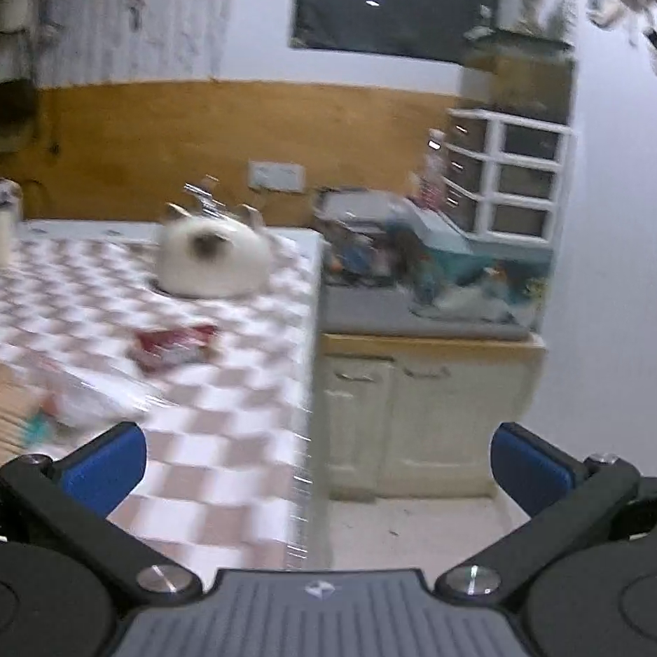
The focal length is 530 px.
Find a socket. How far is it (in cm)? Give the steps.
Location: (267, 174)
Endpoints: (248, 175), (304, 179)
Size in the image = sqrt((304 - 248)**2 + (179 - 175)**2) = 56 px
True size ~ 18.1 cm
Depth = focal length * true size / size in the image = 530 * 18.1 / 56 = 171.3 cm
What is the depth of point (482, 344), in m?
1.22
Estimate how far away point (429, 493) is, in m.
1.41
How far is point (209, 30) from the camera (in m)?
1.51
